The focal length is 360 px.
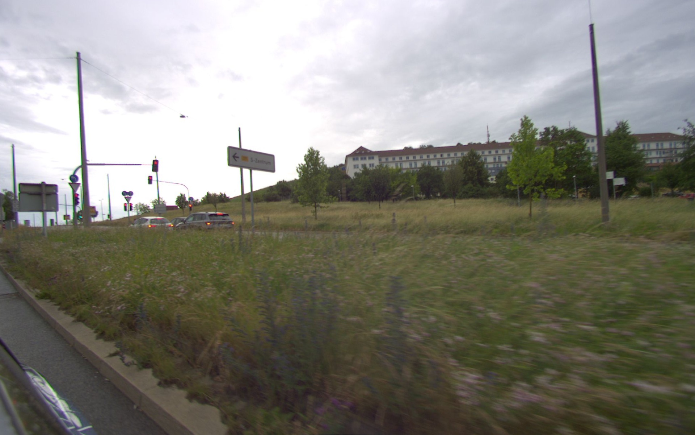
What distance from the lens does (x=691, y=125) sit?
4926 centimetres

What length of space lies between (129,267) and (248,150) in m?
5.74

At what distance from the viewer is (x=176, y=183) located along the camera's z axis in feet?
157

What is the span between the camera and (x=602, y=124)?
18.8 meters

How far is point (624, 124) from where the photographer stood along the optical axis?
54742mm

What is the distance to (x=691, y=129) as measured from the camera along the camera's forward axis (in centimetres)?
4979

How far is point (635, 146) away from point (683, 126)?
5867mm

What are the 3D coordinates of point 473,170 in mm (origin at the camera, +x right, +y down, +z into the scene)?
(28347, -9568, 77828)

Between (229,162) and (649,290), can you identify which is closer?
(649,290)

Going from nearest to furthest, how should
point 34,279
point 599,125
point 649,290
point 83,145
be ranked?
point 649,290 → point 34,279 → point 599,125 → point 83,145

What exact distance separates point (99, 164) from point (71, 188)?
2906mm

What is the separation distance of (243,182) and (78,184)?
15995 mm

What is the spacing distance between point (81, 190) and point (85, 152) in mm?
3961

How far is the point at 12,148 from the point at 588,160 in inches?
3145

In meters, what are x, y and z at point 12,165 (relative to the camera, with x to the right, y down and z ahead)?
(-45.09, -6.78, 49.41)

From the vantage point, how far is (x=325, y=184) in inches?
1470

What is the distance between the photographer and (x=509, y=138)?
24.7 metres

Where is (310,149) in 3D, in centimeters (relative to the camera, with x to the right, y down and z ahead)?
(-334, -689, 3826)

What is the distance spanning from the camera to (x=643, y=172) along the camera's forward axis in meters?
50.3

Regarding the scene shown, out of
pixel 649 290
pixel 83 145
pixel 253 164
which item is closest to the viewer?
pixel 649 290

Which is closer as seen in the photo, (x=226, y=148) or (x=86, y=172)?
(x=226, y=148)

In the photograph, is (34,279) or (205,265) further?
(34,279)

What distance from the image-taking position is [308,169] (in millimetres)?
37778
